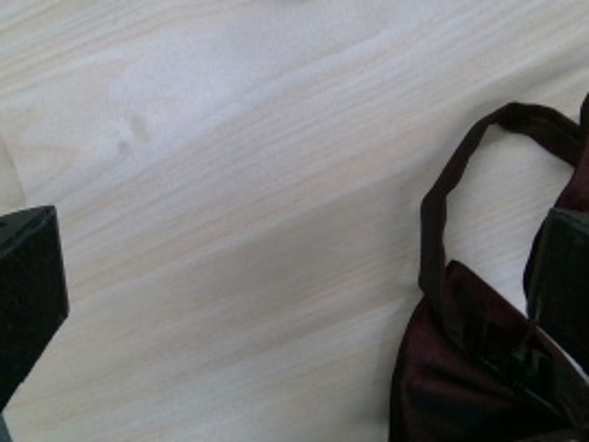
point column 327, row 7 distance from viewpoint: 0.162 metres
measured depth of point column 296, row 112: 0.160 metres
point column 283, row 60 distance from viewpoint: 0.162 metres
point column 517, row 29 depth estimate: 0.160 metres
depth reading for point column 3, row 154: 0.163 metres
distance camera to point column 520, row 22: 0.160 metres
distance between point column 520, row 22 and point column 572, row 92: 0.028 metres
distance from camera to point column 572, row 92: 0.158 metres
